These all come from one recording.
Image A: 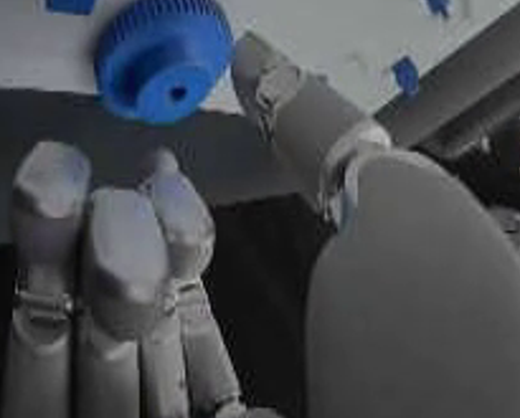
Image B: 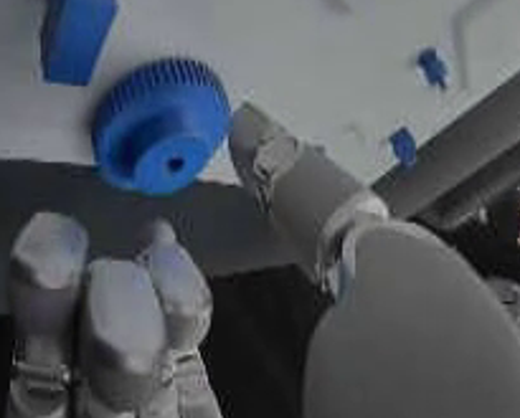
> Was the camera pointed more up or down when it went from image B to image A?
down
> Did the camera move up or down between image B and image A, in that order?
down
